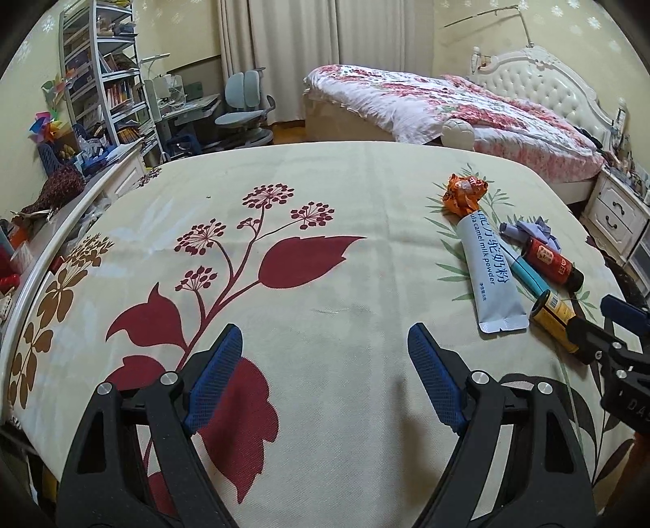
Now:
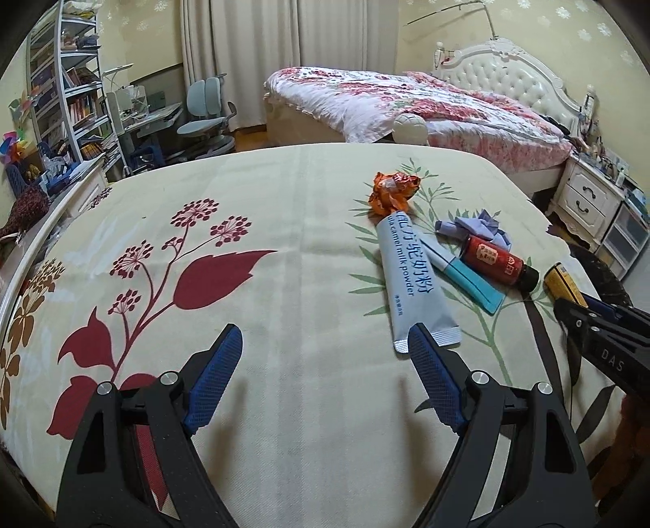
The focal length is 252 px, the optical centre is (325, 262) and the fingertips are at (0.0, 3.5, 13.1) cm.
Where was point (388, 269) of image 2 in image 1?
[472, 260]
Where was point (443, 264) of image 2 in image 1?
[511, 260]
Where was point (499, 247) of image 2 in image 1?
[553, 250]
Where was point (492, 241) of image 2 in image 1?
[547, 245]
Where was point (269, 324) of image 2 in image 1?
[366, 306]
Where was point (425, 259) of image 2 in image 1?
[502, 254]
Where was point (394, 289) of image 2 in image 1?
[479, 278]
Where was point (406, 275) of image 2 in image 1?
[488, 266]
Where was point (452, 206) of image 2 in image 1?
[509, 211]
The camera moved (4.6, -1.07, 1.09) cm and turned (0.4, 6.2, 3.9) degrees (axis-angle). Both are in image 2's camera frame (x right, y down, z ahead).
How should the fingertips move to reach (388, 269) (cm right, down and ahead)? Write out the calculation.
In image 1: (472, 260)
Lens distortion: too large to triangulate
Depth: about 15.5 cm
Right of the camera = (x - centre x) * depth / focal length = (388 - 325) * 15.5 / 252 = 3.9 cm
Down from the camera = (y - centre y) * depth / focal length = (269 - 262) * 15.5 / 252 = 0.4 cm
From the fingertips = (right, down, depth) - fingertips = (3.9, 0.4, 15.5) - (0.0, 3.5, 13.1) = (3.9, -3.1, 2.4) cm
Would the fingertips close on that exact spot? no
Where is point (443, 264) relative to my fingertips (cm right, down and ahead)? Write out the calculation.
In image 1: (511, 260)
Lens distortion: too large to triangulate
Depth: about 16.7 cm
Right of the camera: about 8.5 cm
Down from the camera: about 0.1 cm
From the fingertips = (right, down, depth) - fingertips = (8.5, 0.1, 16.7) - (0.0, 3.5, 13.1) = (8.5, -3.4, 3.6) cm
Would the fingertips close on that exact spot? no
